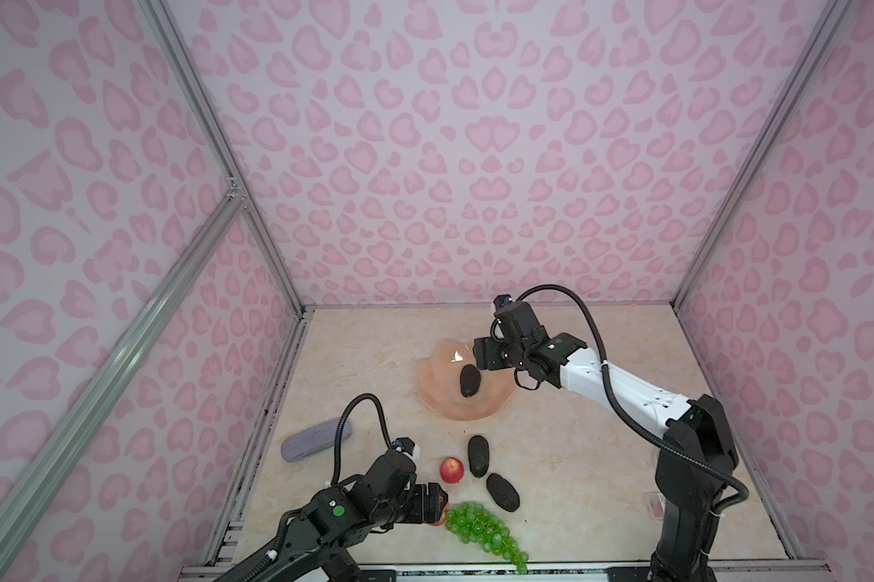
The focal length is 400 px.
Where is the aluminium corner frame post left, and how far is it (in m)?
(281, 264), 1.132 m
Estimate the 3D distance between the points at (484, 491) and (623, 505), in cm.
29.9
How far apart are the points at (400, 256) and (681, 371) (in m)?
0.84
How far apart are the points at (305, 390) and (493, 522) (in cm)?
59.1
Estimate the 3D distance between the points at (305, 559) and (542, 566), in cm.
47.5
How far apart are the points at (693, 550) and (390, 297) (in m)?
0.99
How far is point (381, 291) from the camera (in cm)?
123.4
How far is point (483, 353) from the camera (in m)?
0.81
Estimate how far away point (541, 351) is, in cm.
63.9
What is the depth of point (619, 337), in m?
1.16
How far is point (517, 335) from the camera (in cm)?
68.8
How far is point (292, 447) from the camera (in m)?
0.91
